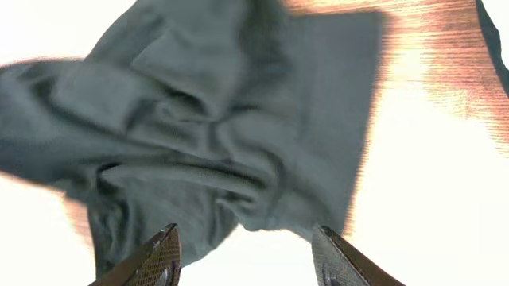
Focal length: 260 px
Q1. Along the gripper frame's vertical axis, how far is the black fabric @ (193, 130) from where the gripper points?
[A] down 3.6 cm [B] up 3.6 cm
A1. A

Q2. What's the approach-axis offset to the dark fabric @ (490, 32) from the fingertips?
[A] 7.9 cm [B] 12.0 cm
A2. B

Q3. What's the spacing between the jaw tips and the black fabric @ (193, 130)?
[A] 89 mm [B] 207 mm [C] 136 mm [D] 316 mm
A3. B

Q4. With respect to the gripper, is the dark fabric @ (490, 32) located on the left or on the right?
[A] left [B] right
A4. B

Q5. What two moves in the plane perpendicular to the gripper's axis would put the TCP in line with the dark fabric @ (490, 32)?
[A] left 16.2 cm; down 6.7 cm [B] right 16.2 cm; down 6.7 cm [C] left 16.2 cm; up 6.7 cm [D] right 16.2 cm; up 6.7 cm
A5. D

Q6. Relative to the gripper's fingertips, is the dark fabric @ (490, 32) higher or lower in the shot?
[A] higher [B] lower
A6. A

